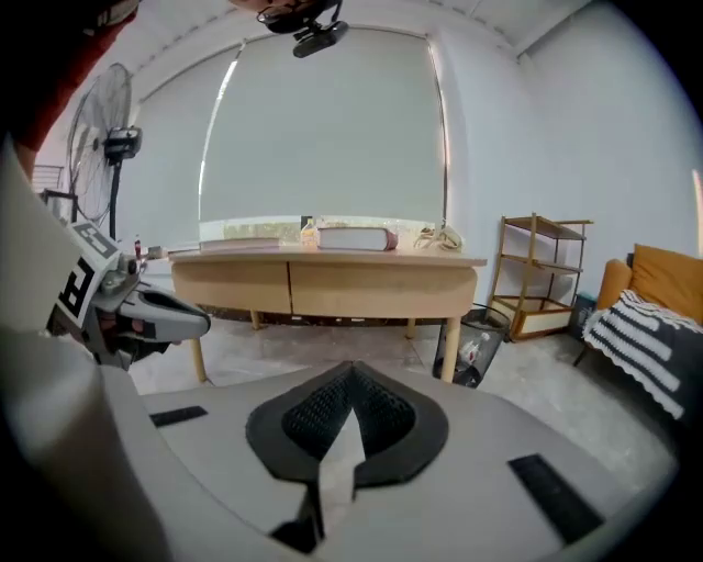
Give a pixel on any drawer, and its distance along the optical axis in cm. (330, 289), 32.1cm
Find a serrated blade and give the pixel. Serrated blade not visible.
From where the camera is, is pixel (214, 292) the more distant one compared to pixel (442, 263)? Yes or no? Yes.
